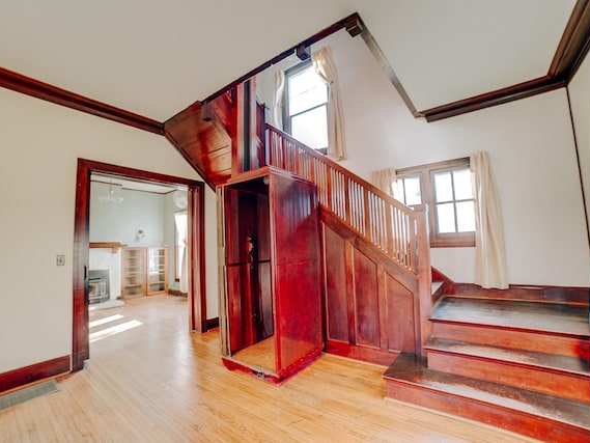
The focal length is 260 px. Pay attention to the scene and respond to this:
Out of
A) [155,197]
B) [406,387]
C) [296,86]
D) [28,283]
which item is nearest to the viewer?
[406,387]

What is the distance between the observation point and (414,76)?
2.92 meters

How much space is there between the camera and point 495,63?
2686mm

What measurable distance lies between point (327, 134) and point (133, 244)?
657cm

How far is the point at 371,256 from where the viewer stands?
9.44 ft

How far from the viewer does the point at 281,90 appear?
5.79m

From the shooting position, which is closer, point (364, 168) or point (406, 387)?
point (406, 387)

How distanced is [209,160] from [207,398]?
3.06 metres

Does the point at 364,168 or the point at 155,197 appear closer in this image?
the point at 364,168

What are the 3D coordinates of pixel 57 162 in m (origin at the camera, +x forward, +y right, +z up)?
(2.90, -2.62, 0.65)

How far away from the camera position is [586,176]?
2.74 metres

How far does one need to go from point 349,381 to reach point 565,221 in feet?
9.91

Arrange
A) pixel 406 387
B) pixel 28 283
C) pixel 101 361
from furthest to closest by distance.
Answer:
pixel 101 361 → pixel 28 283 → pixel 406 387

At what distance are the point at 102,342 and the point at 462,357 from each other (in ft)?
14.8

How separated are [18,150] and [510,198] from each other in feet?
18.2

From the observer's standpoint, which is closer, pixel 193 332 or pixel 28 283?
pixel 28 283

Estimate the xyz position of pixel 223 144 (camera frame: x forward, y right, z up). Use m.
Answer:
(3.56, -0.97, 1.04)

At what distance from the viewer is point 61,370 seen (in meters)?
2.79

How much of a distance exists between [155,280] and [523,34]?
911cm

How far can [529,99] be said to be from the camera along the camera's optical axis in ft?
10.3

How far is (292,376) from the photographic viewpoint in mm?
2628

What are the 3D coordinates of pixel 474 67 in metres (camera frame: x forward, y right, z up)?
(2.75, 1.90, 1.63)

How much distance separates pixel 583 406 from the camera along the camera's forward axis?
1.74 metres
